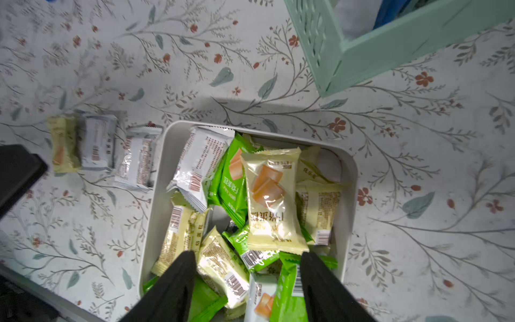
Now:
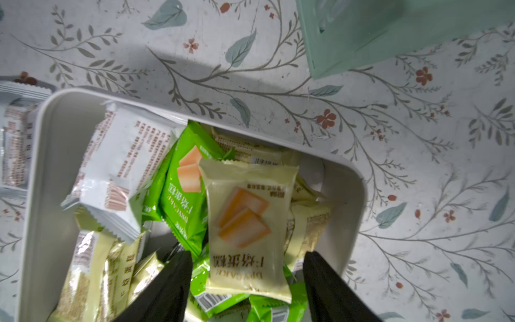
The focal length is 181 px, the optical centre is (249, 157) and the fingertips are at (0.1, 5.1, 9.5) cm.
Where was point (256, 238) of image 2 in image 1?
[276, 198]
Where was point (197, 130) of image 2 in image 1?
[240, 138]
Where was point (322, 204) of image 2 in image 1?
[333, 185]
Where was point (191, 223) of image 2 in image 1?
[237, 200]
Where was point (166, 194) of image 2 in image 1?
[222, 185]
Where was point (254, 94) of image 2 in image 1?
[278, 114]
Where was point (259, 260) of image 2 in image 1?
[280, 215]
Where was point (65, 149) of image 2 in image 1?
[171, 155]
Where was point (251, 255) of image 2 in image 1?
[274, 212]
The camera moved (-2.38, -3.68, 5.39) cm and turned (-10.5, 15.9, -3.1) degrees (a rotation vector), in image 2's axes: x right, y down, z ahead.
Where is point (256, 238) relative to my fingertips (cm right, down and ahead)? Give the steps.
Match in image 1: (276, 198)
Lens distortion: small
Without the rotation = (276, 198) rotated by (10.5, -15.9, 3.1) degrees = (224, 164)
Shift in y = 164 - 238 = -74 px
Pixels from centre = 164 - 157 = 7 px
Depth = (focal length * move down - pixels from centre * move ahead) / shift = (181 * (-3.68) - 7 * 5.39) / (-74) = (-666.08 - 37.73) / (-74) = -703.81 / (-74) = 9.5 cm
Right of the camera ≈ 0.4 cm
Down from the camera ≈ 4.0 cm
From the fingertips = (right, down, depth) - fingertips = (0.4, 4.0, 9.5) - (0.1, 5.1, 9.5) = (0.3, -1.1, 0.0) cm
Between the fingers? yes
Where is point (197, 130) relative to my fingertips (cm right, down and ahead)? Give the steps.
Match in image 1: (240, 138)
Lens distortion: small
Without the rotation = (240, 138) rotated by (10.5, -15.9, 3.1) degrees = (188, 99)
Shift in y = 99 - 130 = -31 px
Pixels from centre = 99 - 157 = -58 px
Depth = (focal length * move down - pixels from centre * move ahead) / shift = (181 * (-3.68) - (-58) * 5.39) / (-31) = (-666.08 - (-312.62)) / (-31) = -353.46 / (-31) = 11.4 cm
Right of the camera = (x - centre x) * depth / focal length = (197 - 249) * 11.4 / 181 = -3.3 cm
Down from the camera = (y - centre y) * depth / focal length = (130 - 157) * 11.4 / 181 = -1.7 cm
From the fingertips = (right, down, depth) - fingertips = (-3.3, -1.7, 11.4) - (0.1, 5.1, 9.5) = (-3.4, -6.8, 1.9) cm
Between the fingers? no
